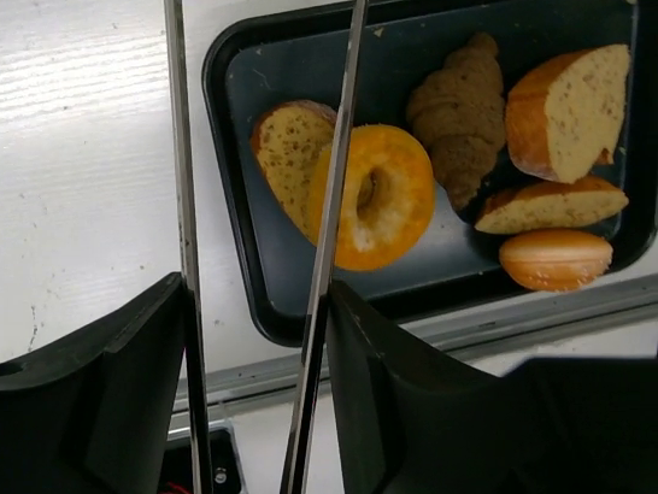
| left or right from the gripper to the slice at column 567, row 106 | right |
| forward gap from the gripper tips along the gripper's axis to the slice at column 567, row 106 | 17.8 cm |
